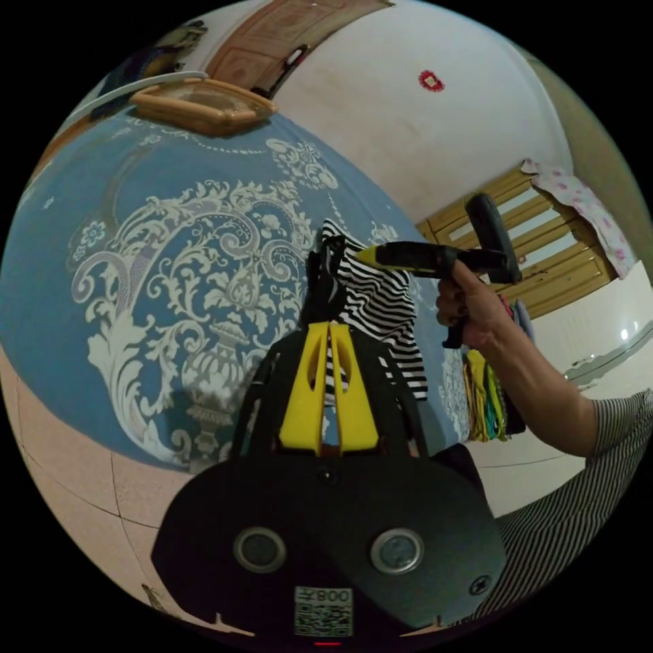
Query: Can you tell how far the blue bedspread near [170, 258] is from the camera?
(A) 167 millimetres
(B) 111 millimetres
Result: A
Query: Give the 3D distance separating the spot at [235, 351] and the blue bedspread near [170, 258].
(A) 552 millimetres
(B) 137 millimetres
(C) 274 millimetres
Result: B
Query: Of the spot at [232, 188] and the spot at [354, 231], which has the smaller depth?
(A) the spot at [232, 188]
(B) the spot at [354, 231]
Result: A
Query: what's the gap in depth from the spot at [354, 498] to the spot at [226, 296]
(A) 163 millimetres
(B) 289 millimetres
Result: A
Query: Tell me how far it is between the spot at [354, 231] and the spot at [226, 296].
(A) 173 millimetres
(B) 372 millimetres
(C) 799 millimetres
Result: B
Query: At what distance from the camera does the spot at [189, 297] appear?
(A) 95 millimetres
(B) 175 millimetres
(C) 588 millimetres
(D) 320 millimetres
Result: B
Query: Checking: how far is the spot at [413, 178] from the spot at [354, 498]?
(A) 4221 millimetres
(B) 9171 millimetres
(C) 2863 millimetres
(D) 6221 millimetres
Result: C
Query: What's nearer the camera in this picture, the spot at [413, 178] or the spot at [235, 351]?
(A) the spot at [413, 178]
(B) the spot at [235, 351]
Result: B
